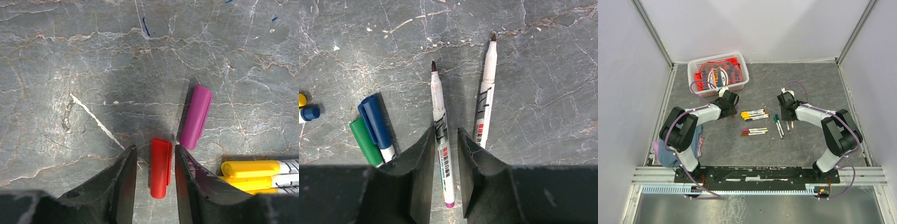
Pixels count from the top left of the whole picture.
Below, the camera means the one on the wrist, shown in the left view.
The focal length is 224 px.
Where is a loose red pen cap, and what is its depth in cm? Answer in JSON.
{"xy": [161, 167], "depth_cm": 14.7}
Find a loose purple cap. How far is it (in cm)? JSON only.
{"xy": [195, 116], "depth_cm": 14.4}
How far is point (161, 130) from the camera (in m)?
0.152
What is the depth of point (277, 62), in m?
0.155
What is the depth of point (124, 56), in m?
0.137
